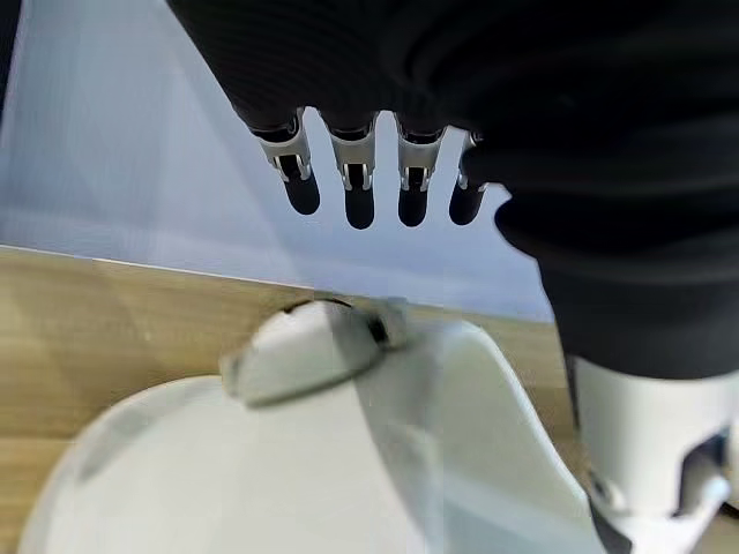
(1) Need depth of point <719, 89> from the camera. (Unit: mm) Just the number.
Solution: 40
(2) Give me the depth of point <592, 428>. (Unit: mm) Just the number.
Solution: 78
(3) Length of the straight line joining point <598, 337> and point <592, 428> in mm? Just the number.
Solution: 25
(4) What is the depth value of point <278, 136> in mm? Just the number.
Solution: 126
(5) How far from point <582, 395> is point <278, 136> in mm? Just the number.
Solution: 120
